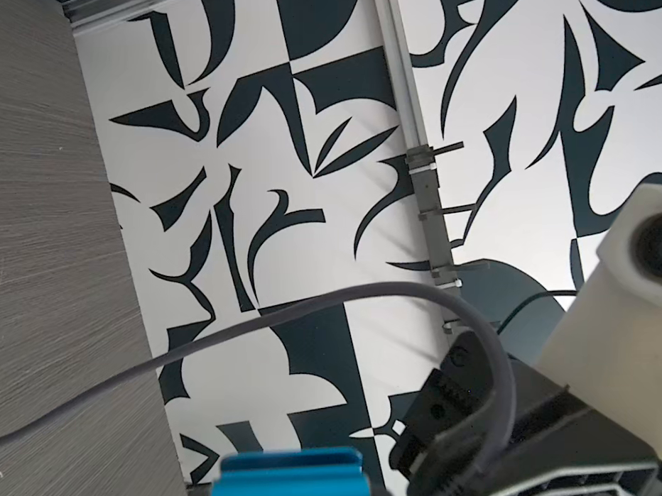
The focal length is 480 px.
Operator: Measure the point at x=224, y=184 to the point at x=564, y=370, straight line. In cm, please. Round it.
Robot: Approximately 63 cm.
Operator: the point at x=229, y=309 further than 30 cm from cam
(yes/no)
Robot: yes
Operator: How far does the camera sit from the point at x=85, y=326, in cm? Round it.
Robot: Around 56 cm.
